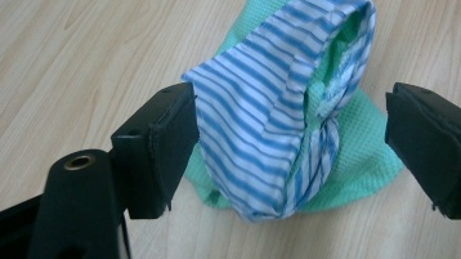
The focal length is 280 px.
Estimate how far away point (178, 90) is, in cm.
9.7
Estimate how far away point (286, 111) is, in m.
0.156
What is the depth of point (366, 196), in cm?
17.1
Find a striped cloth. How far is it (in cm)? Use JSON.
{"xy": [271, 144], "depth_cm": 16.2}
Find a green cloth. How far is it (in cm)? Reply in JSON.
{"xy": [367, 165], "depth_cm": 15.4}
